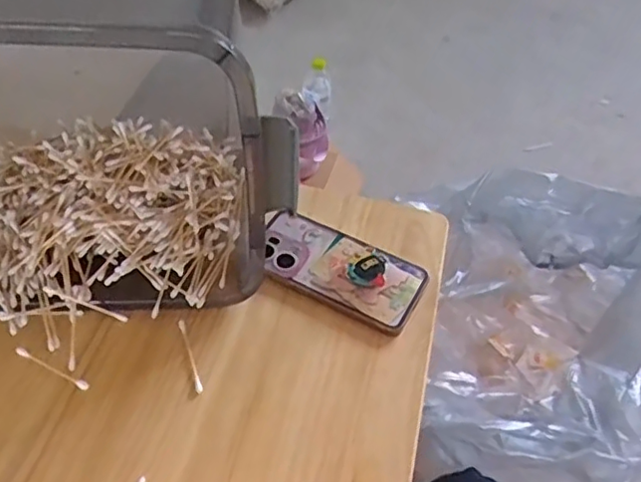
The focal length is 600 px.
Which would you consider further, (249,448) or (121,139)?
(121,139)

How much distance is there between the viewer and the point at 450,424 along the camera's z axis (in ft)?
2.60

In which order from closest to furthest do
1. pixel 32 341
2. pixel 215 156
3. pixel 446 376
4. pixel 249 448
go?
pixel 249 448 < pixel 32 341 < pixel 215 156 < pixel 446 376

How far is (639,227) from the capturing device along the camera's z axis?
1.04 meters

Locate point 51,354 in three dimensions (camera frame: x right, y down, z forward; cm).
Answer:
(-22.3, 9.4, 49.7)

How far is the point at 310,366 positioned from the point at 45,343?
0.22m

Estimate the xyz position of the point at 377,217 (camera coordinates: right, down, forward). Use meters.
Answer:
(0.057, -0.023, 0.602)

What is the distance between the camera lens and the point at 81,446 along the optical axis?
18.04 inches

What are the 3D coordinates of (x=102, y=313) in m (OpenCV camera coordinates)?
(-0.190, 0.063, 0.521)

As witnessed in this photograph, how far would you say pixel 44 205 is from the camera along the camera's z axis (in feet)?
1.76

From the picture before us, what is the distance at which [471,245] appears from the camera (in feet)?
4.01

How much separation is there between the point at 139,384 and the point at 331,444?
161 mm

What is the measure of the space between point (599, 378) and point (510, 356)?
5.82 inches

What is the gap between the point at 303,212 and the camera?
0.61 m

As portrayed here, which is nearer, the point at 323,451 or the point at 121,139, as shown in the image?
the point at 323,451

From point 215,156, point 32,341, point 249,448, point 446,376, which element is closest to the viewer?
point 249,448

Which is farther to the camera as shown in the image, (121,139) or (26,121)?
(26,121)

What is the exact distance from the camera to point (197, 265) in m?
0.54

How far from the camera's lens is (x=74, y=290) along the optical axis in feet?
1.71

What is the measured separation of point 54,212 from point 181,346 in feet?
0.54

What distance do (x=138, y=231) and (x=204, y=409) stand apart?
0.17 m

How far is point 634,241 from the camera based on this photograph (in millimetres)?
1071

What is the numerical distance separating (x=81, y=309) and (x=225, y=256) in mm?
131
